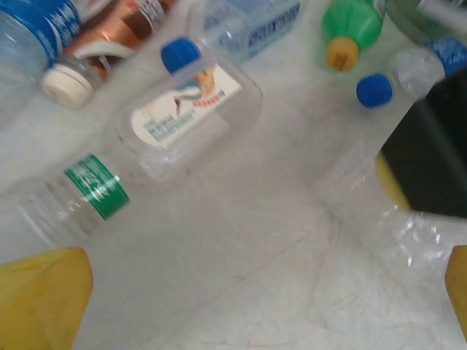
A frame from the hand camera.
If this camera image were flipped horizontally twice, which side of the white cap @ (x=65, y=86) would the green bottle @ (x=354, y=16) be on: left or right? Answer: right
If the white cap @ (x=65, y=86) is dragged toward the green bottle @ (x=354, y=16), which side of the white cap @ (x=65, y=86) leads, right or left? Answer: right
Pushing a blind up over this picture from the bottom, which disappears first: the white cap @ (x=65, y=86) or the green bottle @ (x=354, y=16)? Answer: the white cap
